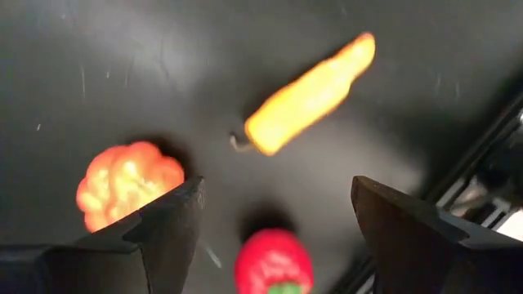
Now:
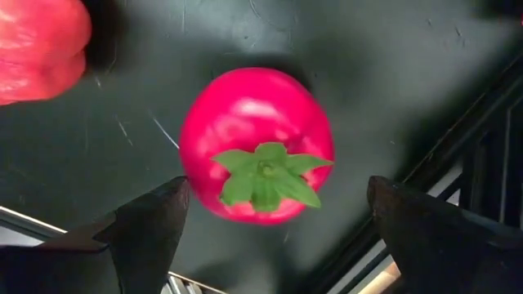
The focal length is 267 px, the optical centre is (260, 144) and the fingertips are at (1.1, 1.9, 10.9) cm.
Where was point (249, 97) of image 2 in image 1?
[273, 250]
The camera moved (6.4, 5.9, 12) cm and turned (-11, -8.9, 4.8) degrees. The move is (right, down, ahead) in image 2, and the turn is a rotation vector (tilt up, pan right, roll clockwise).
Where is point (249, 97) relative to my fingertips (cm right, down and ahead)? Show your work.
In image 1: (273, 250)
Lens distortion: small
Without the rotation = (273, 250) rotated by (11, 8.9, -4.8) degrees = (320, 193)
Parallax in y = 193 - 97 = 96 px
Pixels from centre = 193 - 144 = 49 px
Depth = (focal length * move down - pixels from centre * move ahead) / parallax = (267 * 5.9 - 49 * 12) / 96 = (1575.3 - 588) / 96 = 987.3 / 96 = 10.3 cm
Right of the camera = (x - centre x) * depth / focal length = (249 - 260) * 10.3 / 267 = -0.4 cm
Down from the camera = (y - centre y) * depth / focal length = (97 - 144) * 10.3 / 267 = -1.8 cm
From the fingertips = (right, down, depth) - fingertips = (-0.4, -1.8, 10.3) - (1.1, 1.9, 10.9) = (-1.5, -3.7, -0.6) cm
If I closed now, would that point be between the fingertips? no
